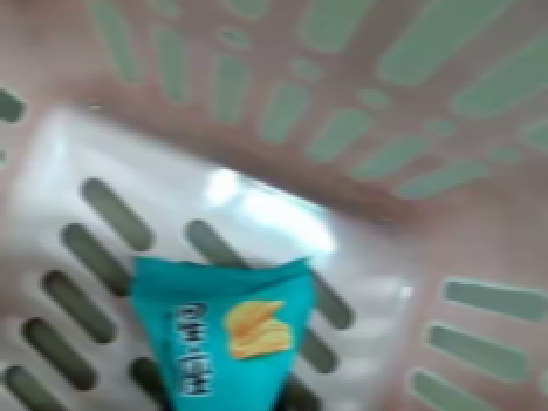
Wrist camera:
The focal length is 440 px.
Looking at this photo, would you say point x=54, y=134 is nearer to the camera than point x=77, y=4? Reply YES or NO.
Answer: NO
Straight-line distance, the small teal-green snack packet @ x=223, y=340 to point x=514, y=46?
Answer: It comes to 9.4cm.
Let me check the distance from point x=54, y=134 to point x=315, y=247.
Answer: 10.4cm
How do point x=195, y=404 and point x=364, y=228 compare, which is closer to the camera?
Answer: That's point x=195, y=404.
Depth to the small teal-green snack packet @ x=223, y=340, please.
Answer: Maybe 12.0cm.
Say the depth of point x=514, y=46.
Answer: Around 7.1cm.
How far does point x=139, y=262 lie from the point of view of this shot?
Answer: Roughly 14.4cm.
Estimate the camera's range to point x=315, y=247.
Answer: It's roughly 17.1cm from the lens.
